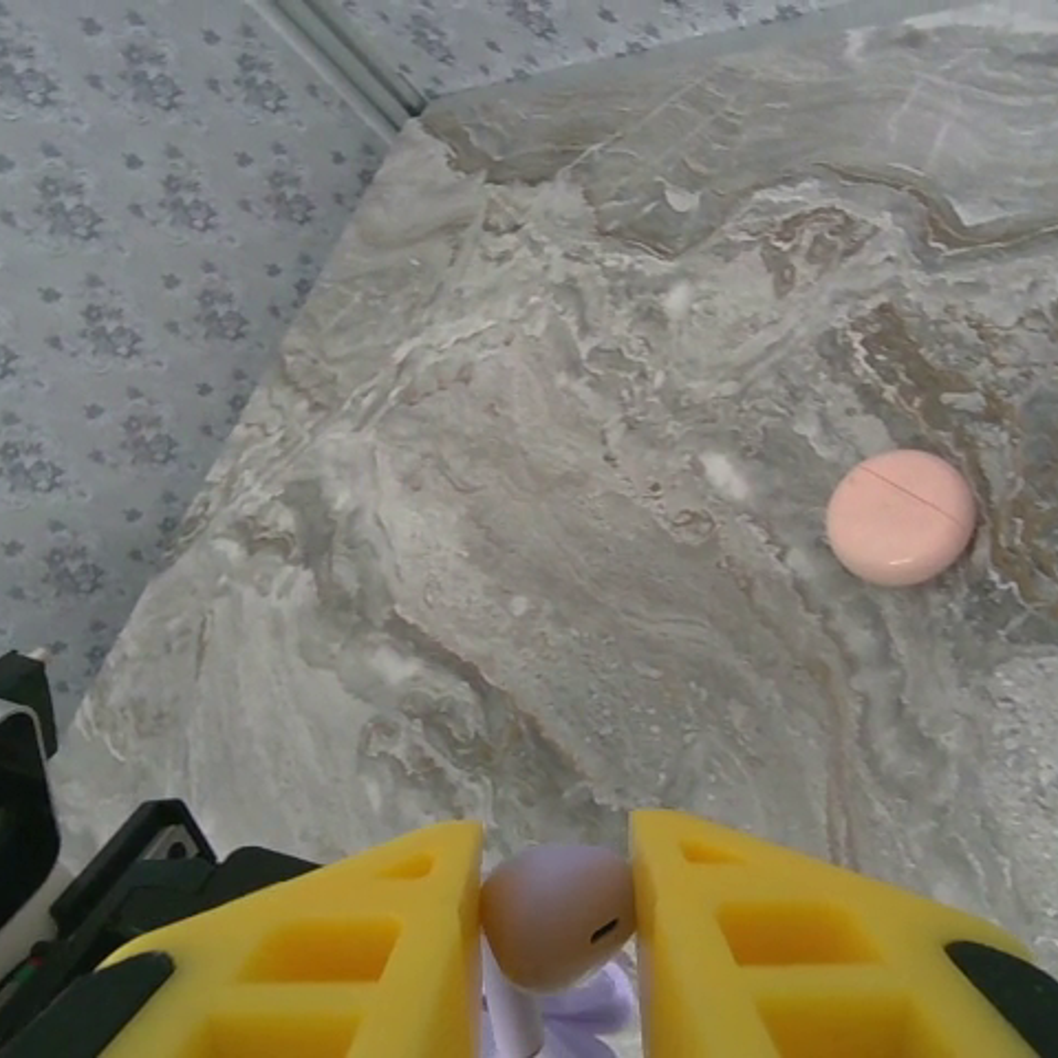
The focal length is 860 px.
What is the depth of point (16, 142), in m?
0.578
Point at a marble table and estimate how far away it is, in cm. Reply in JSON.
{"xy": [721, 265], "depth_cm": 42.3}
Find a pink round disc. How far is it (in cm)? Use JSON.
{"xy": [902, 519], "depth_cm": 29.2}
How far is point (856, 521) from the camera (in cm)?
30.3
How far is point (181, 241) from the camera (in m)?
0.666
